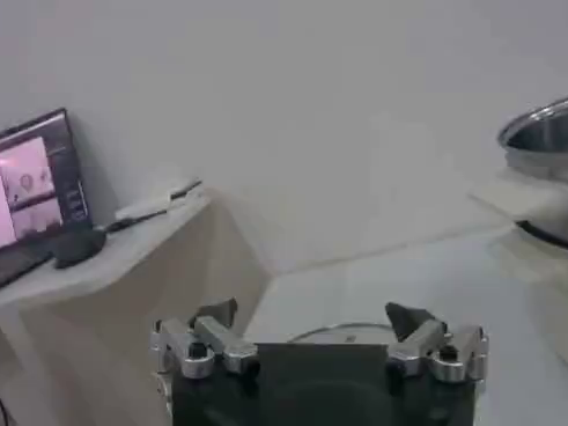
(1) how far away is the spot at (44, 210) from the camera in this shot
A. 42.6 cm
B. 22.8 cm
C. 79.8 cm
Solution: C
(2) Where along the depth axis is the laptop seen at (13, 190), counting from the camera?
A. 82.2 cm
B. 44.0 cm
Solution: A
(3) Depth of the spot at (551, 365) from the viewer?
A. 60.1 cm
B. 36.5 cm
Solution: B
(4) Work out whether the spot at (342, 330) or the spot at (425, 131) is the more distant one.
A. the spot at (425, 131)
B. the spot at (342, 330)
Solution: A
